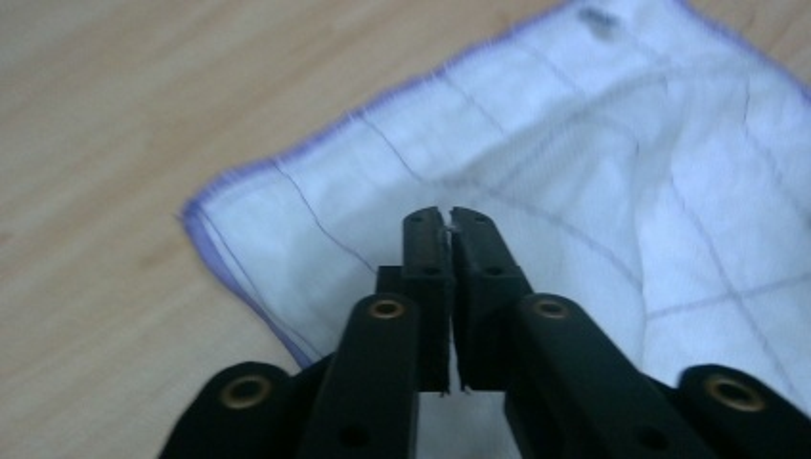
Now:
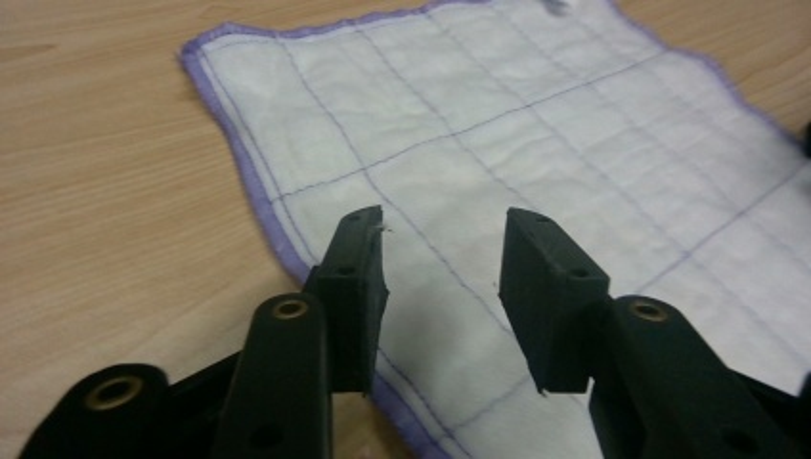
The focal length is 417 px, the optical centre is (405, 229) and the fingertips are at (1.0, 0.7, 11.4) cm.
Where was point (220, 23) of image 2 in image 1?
[218, 175]
